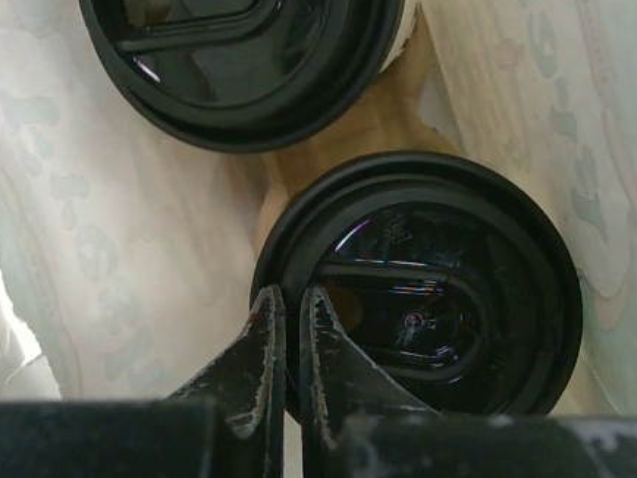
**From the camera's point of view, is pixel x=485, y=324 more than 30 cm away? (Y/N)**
N

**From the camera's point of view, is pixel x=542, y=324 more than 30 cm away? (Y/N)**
N

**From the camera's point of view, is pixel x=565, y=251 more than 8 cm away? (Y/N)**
Y

